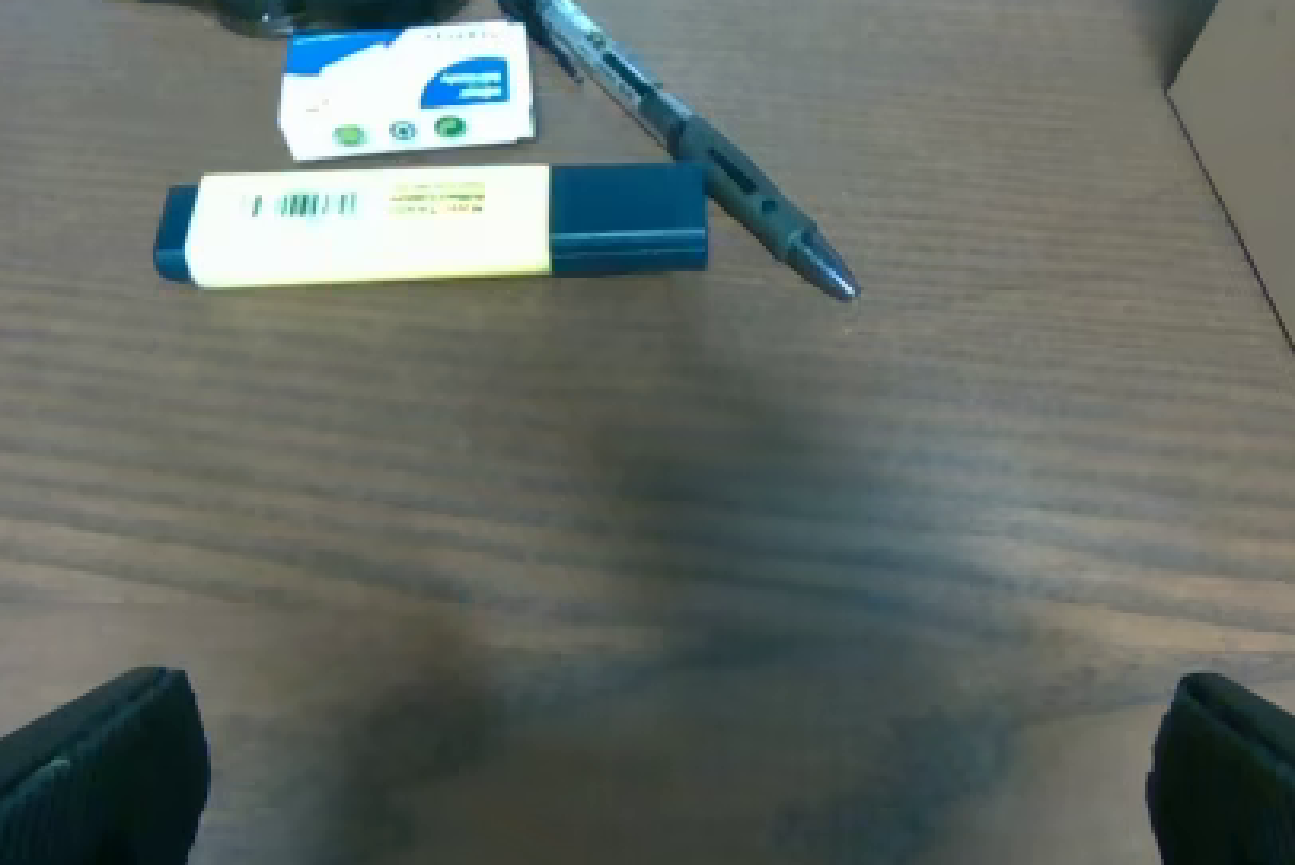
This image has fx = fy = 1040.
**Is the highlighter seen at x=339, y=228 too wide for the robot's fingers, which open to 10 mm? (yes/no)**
yes

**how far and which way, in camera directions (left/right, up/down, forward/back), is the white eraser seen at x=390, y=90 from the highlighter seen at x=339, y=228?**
6 mm right; 33 mm up; 18 mm forward

